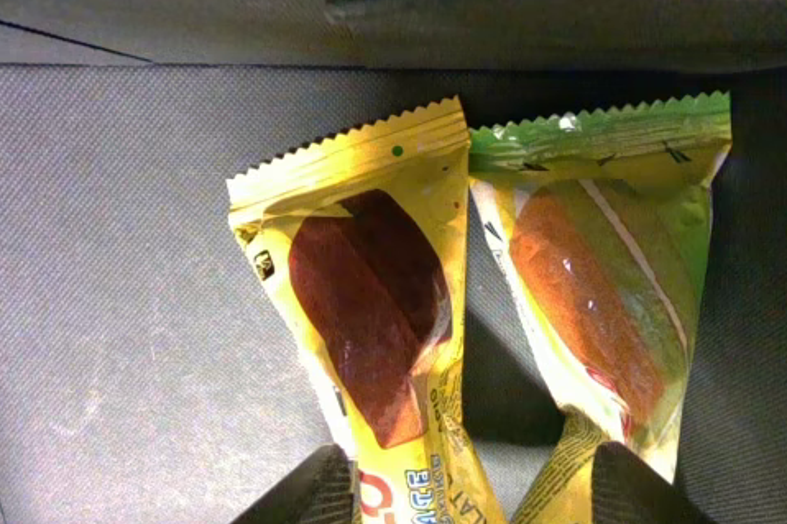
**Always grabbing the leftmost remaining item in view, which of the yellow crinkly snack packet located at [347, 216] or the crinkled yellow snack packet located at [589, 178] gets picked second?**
the crinkled yellow snack packet

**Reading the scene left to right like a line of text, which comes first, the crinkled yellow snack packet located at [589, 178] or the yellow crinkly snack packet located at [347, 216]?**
the yellow crinkly snack packet

